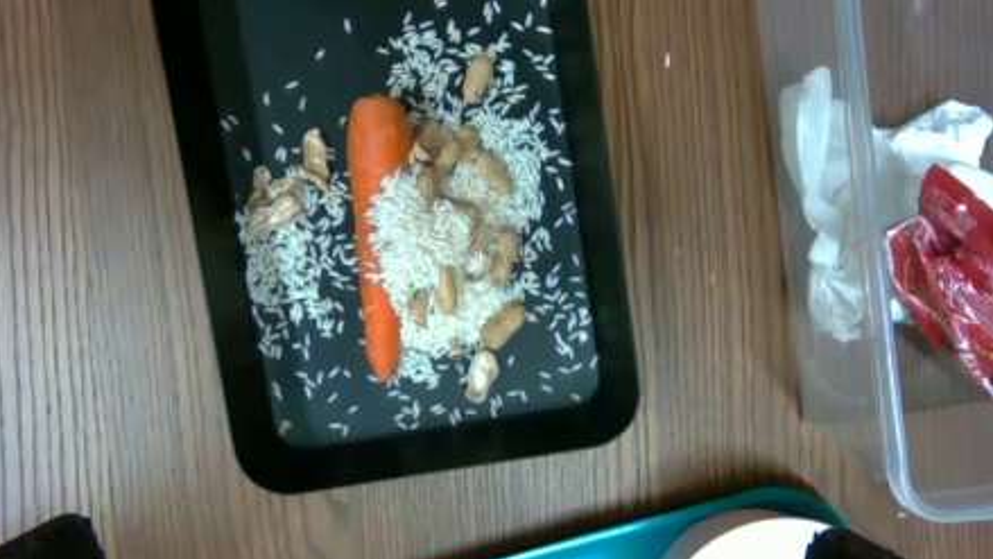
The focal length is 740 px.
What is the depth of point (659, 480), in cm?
38.2
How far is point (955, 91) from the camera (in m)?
0.370
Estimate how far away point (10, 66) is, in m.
0.355
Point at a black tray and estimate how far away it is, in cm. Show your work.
Pixel: (274, 5)
Opposite edges: (191, 198), (603, 139)
Span in pixels = sqrt((603 - 191)^2 + (198 - 139)^2) = 416 px
True span ≈ 20.4 cm
Depth = focal length * true span / span in pixels = 740 * 20.4 / 416 = 36.3 cm
